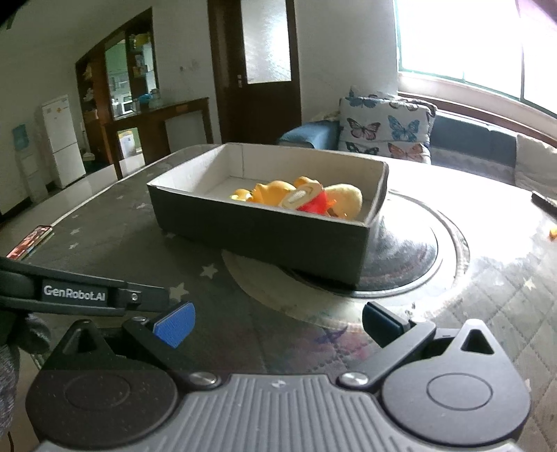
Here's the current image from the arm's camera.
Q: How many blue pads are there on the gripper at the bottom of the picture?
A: There are two blue pads.
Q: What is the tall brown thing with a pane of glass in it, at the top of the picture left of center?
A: A wooden door.
Q: Is the container at <264, 226> at less than 0.5 ft from the camera?
A: No
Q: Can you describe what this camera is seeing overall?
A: The view is of a dark table with pale star shapes and a large curved design on it, in a bright room with a window and wooden furniture in the background. Some yellow, red and tan items sit together on the table, and a blue seat with cushions is behind it. Dark gripper parts with blue pads reach in along the bottom of the picture.
